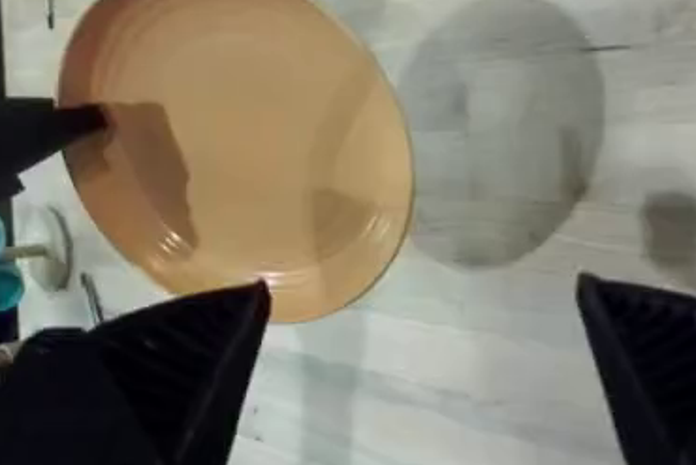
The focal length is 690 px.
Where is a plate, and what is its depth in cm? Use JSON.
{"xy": [243, 174], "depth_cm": 33.2}
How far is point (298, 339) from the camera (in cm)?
58.9
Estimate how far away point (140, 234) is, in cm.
34.9
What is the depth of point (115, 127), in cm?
33.3
